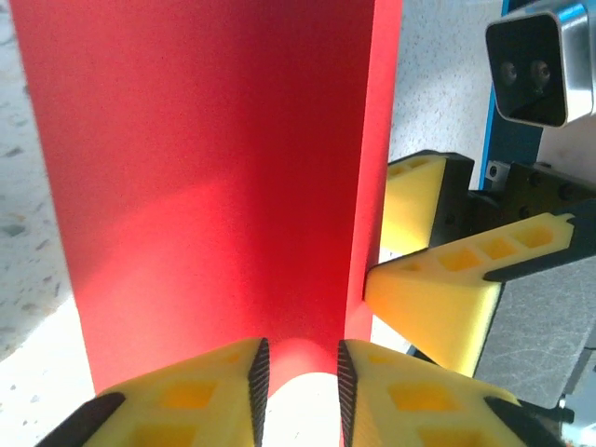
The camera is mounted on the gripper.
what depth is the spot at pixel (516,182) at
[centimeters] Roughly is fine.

16 centimeters

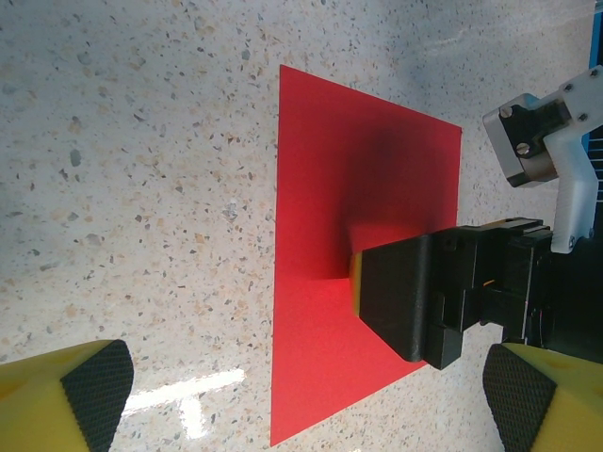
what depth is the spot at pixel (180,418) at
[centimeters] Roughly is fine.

16 centimeters

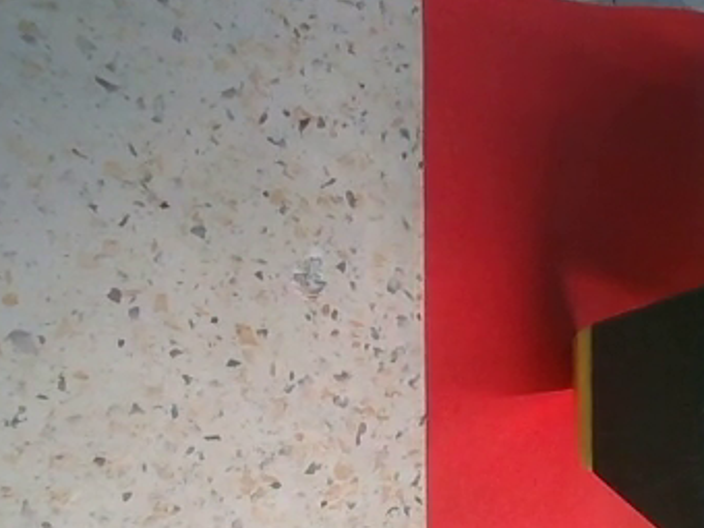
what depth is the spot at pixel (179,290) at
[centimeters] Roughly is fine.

16 centimeters

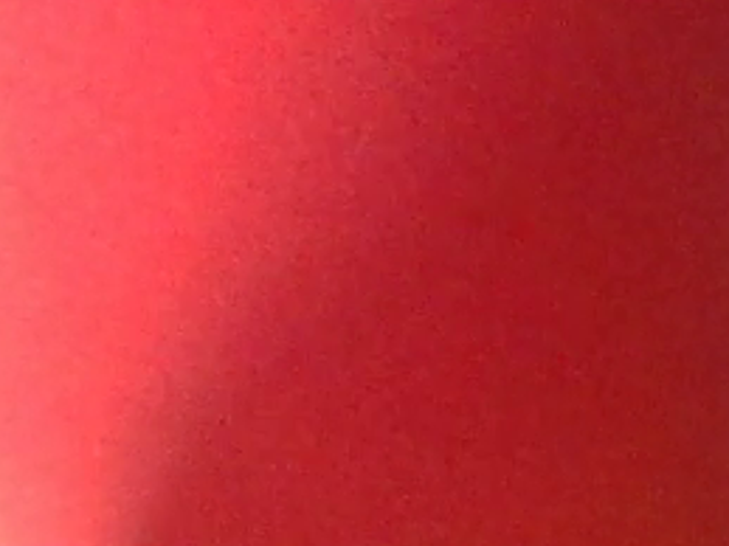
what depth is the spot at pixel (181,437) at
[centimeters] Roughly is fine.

7 centimeters

